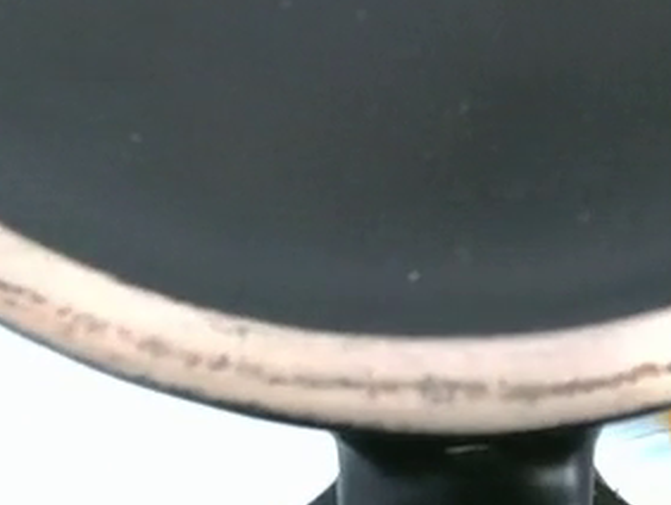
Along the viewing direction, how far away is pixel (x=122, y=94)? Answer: 71 mm
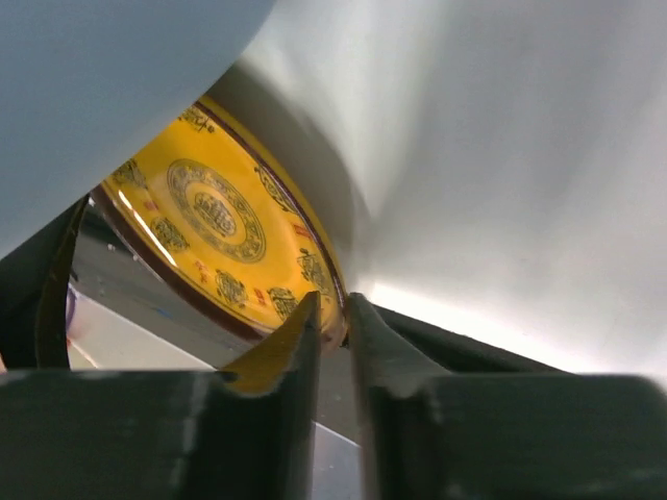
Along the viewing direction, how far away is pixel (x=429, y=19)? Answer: 90 mm
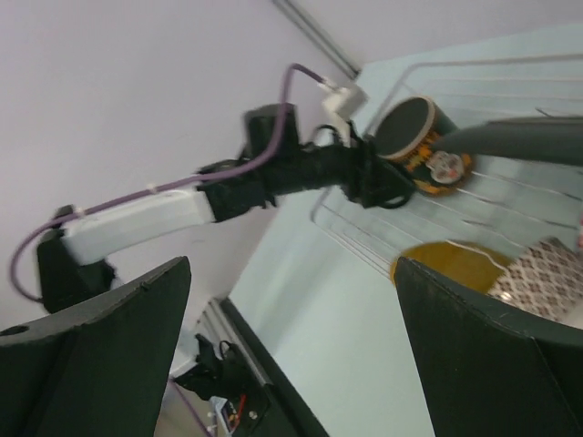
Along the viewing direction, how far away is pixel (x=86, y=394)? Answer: 76 mm
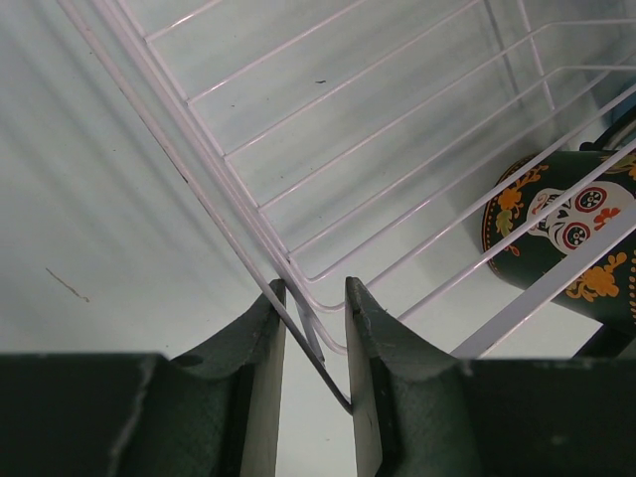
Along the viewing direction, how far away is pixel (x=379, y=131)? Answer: 230 mm
